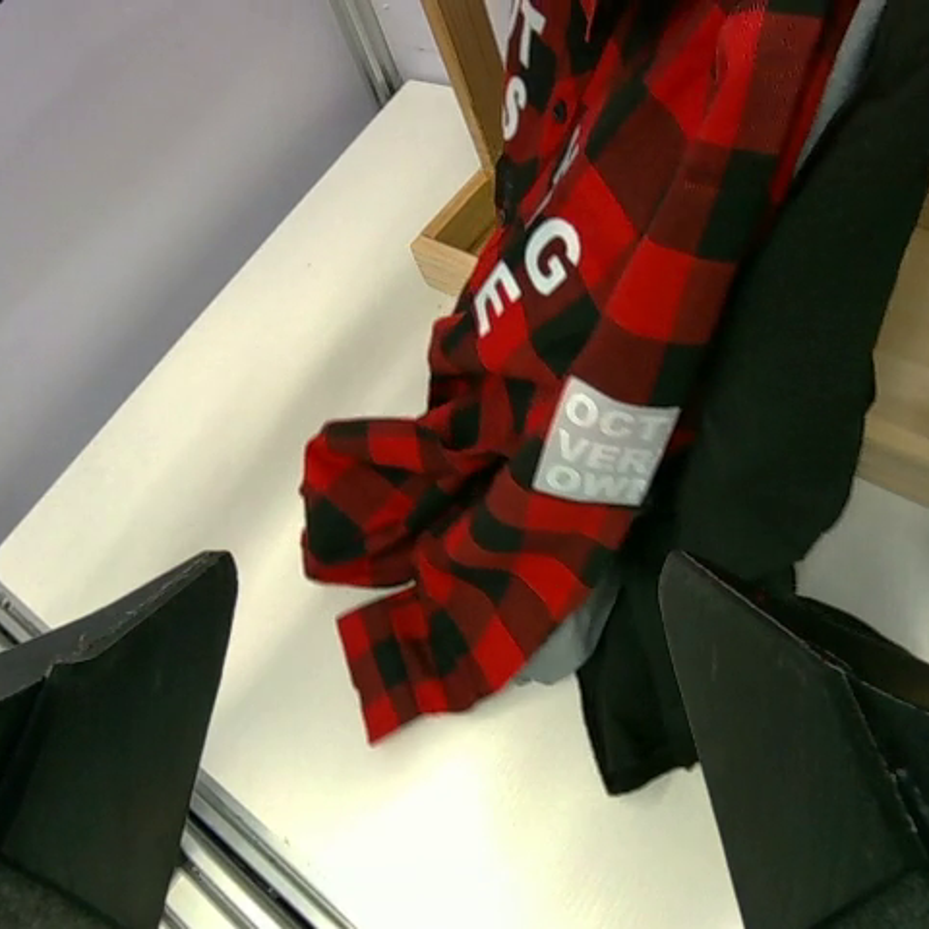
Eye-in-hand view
What about the red-and-black buffalo plaid shirt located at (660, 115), within 0.099 m of the jaw tips? Return JSON.
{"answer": false}
